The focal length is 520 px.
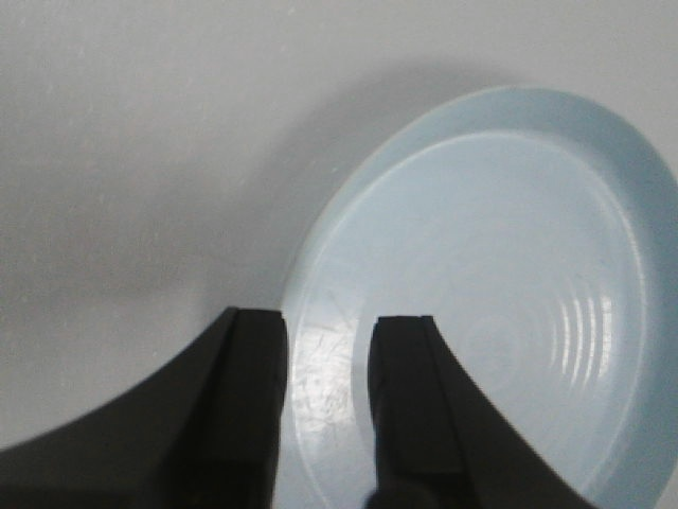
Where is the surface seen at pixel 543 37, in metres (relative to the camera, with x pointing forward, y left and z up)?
(0.197, -0.077, 0.072)

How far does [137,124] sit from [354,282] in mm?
81

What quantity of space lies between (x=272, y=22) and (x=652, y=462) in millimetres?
241

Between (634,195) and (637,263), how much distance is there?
3.1 cm

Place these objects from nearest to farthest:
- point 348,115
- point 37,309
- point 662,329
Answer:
point 37,309, point 348,115, point 662,329

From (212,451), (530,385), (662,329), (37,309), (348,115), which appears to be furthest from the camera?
(662,329)

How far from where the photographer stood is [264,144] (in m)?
0.158

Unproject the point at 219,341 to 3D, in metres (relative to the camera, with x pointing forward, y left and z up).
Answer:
(0.096, 0.022, -0.020)

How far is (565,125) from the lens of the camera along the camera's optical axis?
0.194 m

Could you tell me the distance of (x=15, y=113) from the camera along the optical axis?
13.2cm

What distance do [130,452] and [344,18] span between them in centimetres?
14.0

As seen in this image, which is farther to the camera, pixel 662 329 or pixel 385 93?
pixel 662 329

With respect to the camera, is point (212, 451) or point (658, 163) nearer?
point (212, 451)

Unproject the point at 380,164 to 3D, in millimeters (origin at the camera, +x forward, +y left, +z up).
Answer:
(170, -13, 22)

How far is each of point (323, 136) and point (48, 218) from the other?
81mm

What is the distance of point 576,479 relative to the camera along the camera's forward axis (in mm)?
221

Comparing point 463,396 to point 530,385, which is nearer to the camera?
point 463,396

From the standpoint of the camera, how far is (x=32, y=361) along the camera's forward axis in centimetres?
13.8

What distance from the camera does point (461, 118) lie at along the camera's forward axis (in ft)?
0.576

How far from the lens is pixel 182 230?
0.150m

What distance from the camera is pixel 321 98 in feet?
0.537

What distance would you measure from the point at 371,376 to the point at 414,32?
12.1 cm

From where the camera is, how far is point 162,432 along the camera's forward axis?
0.222ft
